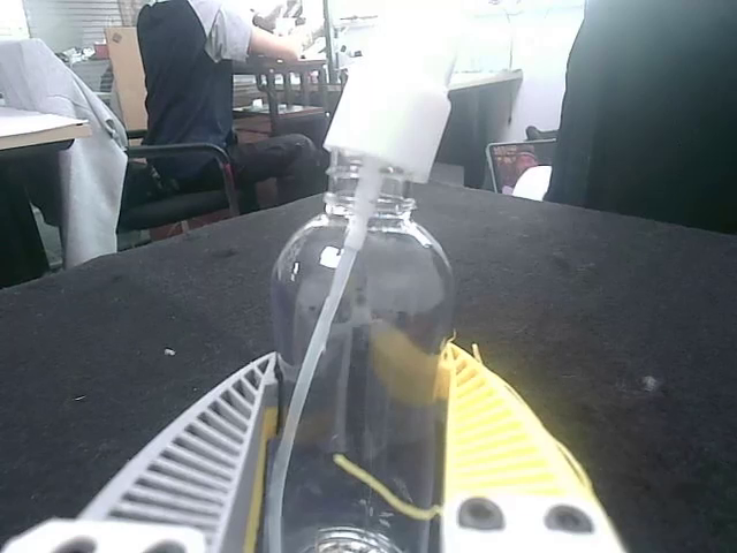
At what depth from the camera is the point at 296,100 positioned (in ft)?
8.02

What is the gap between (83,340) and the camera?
275 millimetres

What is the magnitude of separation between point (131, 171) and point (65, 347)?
1.65 meters

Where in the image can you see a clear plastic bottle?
[364, 288]

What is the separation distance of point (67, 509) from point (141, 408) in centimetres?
5.3

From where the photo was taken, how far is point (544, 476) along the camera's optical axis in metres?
0.09

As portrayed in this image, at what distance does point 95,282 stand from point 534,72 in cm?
238.9

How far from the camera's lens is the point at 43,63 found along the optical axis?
1399 millimetres

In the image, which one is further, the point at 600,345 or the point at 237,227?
the point at 237,227

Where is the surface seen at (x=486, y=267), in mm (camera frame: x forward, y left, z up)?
(345, -86, 2)

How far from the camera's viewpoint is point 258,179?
1.92 metres

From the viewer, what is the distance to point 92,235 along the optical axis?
1510mm

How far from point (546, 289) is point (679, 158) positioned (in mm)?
326

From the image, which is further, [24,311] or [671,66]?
[671,66]

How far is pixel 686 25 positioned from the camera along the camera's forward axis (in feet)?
1.58

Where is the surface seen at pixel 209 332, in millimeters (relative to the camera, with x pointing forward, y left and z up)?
(279, 78, -33)

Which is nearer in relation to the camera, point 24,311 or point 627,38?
point 24,311

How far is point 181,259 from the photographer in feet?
1.23
